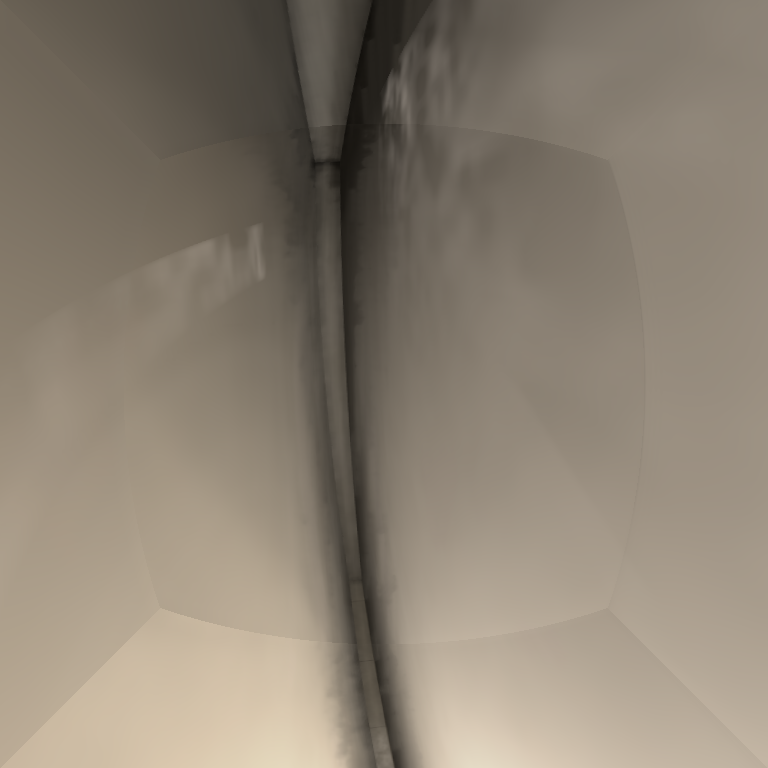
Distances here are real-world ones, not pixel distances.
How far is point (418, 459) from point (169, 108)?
0.693 ft

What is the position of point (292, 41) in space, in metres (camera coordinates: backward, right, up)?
(-0.271, -0.127, 0.477)

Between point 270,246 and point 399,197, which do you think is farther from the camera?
point 270,246

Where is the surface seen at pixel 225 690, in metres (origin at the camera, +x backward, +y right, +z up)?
(-0.074, -0.058, -0.112)

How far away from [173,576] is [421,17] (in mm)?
259

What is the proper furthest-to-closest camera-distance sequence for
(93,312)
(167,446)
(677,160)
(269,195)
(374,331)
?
(374,331) → (269,195) → (167,446) → (93,312) → (677,160)

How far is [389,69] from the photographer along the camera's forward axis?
174mm

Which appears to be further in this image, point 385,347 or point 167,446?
point 385,347

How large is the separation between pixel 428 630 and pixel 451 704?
0.200ft

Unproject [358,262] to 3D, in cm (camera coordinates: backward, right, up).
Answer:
(-51.6, -4.2, 19.8)

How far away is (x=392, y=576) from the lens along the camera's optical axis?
0.366 metres

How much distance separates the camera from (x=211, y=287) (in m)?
0.130

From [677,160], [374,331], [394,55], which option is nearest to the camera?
[677,160]

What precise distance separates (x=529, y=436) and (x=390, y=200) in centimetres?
21.1

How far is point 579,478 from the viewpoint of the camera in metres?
0.057

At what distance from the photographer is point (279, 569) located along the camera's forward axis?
0.671 feet

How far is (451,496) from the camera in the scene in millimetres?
138

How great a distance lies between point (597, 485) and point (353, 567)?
255.0 cm

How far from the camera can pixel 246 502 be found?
159 millimetres

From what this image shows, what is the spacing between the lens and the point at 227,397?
0.488 feet

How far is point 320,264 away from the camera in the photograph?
4.250ft

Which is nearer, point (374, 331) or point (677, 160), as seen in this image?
point (677, 160)

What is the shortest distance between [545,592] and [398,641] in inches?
16.42
